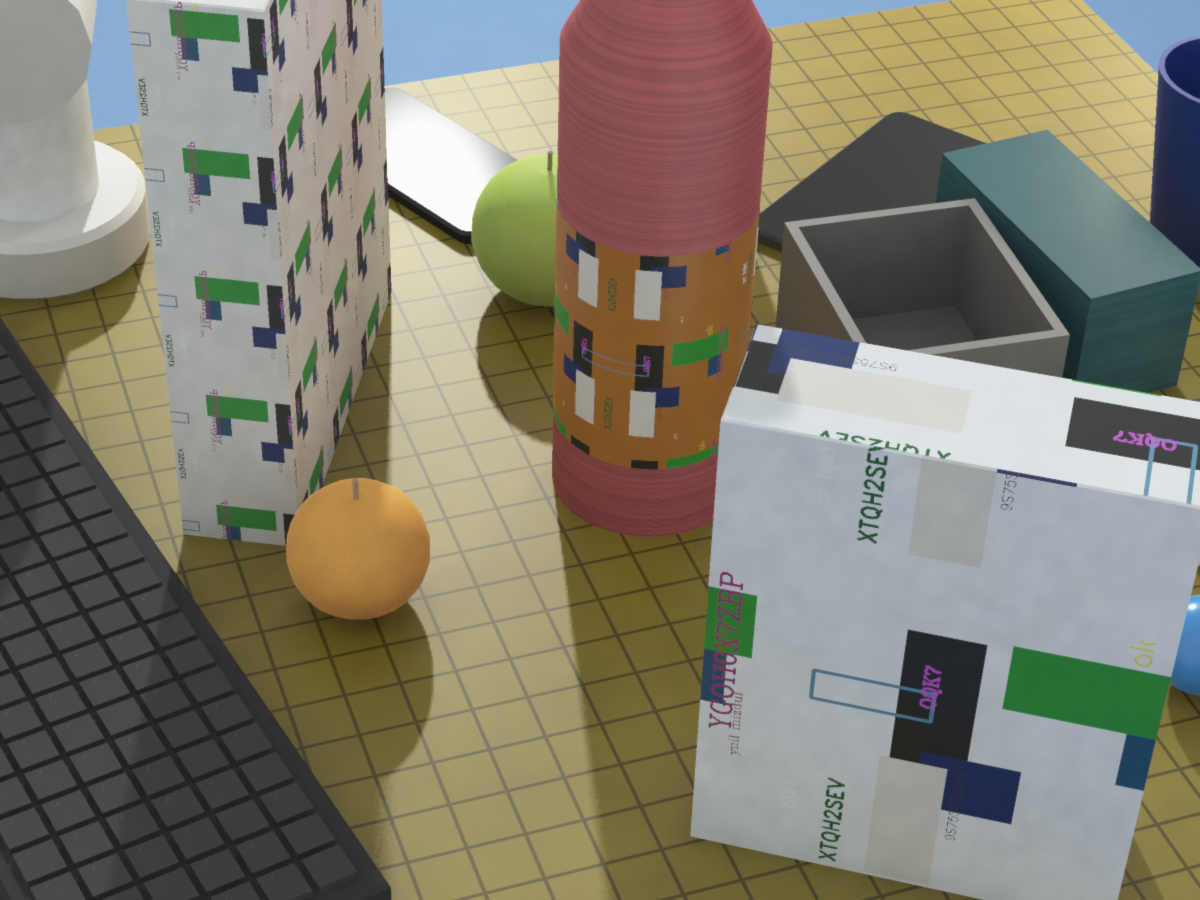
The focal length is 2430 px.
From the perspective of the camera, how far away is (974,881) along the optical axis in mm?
946

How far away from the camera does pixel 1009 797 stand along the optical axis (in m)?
0.914

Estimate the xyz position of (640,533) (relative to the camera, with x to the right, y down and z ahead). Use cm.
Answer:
(1.9, 3.8, 111.5)

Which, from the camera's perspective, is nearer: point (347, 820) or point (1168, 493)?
point (1168, 493)

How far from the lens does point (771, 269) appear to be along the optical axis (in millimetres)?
1287

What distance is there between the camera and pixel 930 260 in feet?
4.059

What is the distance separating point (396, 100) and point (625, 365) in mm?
397

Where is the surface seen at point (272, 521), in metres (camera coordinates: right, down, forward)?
(-0.147, 0.032, 1.095)

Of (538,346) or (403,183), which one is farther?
(403,183)

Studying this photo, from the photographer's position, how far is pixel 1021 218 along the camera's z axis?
120.4cm

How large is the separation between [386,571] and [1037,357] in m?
0.328

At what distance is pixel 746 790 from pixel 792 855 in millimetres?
37

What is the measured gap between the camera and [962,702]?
891mm

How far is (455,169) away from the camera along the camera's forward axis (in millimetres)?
1340

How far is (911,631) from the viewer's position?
0.876m

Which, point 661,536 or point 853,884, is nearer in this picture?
point 853,884

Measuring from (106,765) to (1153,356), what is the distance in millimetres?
547
